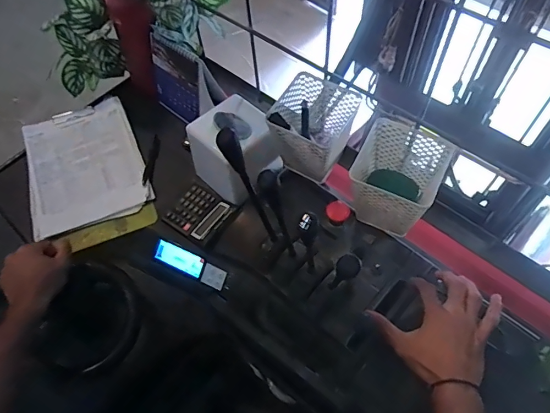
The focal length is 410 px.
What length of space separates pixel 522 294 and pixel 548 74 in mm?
981

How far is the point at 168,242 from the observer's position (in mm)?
787

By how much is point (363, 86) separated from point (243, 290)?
1571mm

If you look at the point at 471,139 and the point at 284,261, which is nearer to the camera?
the point at 284,261

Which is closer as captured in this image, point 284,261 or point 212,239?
point 284,261

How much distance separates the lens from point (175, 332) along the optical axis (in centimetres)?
73.6

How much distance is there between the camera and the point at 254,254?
722 millimetres

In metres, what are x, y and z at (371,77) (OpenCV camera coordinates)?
(0.453, -0.607, 1.971)

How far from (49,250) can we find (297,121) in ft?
1.561

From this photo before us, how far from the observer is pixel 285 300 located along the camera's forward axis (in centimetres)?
66.2

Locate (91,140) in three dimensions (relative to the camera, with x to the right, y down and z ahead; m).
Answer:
(-0.412, -0.148, 0.910)

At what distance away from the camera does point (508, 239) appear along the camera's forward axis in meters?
1.927

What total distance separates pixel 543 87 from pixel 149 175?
1.338 m

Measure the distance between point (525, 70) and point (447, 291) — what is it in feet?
4.022

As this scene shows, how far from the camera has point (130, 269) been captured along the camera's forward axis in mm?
759

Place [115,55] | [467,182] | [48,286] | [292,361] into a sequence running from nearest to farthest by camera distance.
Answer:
[292,361]
[48,286]
[115,55]
[467,182]

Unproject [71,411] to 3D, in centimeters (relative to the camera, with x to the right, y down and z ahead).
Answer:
(-33.1, 33.1, 65.9)

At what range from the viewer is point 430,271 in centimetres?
65.5

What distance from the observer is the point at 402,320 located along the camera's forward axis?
595 mm

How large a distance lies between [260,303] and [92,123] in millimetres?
588

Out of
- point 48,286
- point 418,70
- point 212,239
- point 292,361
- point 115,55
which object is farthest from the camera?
point 418,70

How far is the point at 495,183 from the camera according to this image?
1867 millimetres

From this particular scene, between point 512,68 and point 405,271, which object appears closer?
point 405,271
